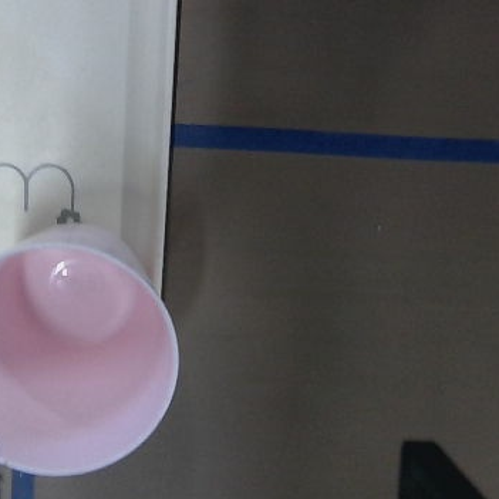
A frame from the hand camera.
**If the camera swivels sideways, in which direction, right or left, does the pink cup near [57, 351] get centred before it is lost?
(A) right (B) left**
(B) left

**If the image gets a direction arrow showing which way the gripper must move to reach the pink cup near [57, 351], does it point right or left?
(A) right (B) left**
(B) left

